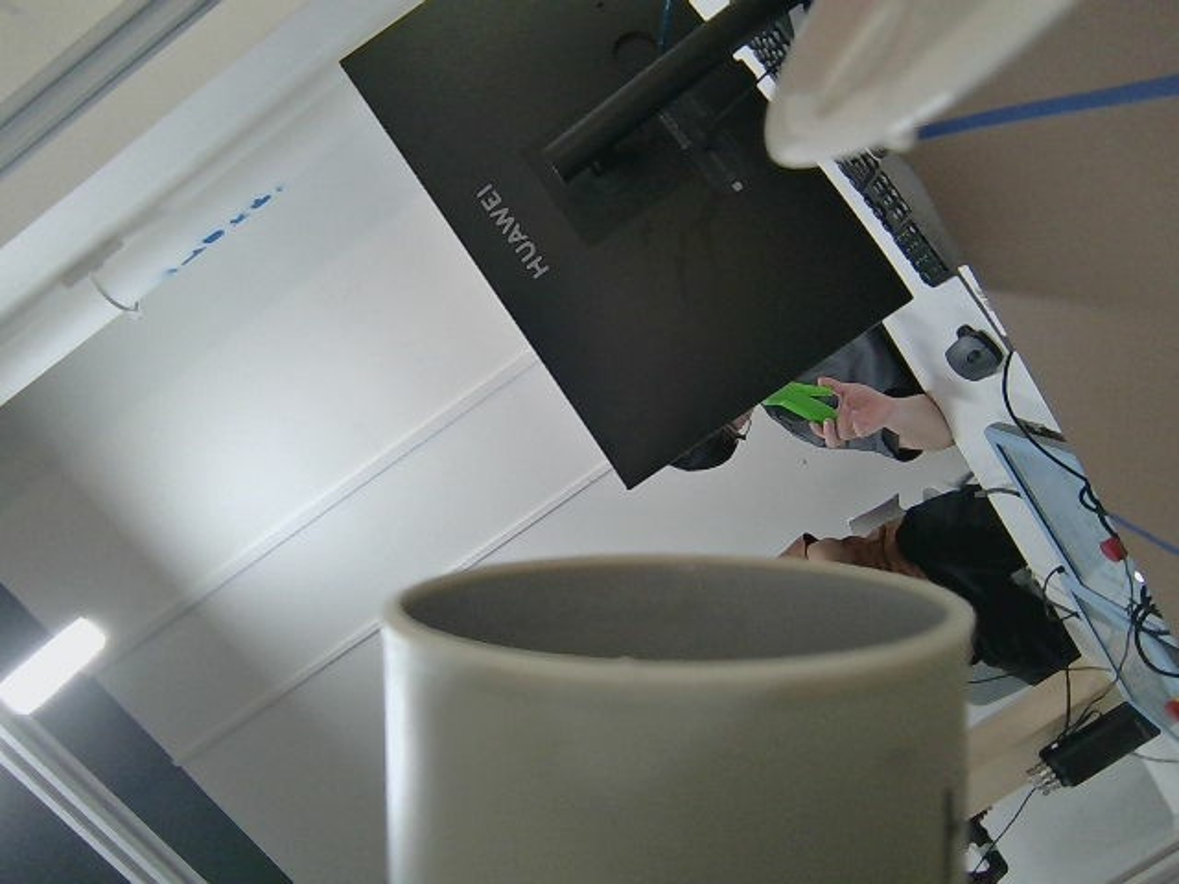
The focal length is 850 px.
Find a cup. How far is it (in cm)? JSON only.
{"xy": [649, 719], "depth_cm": 8.9}
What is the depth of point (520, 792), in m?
0.09
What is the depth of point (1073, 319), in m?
0.61
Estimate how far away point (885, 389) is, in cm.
151.8
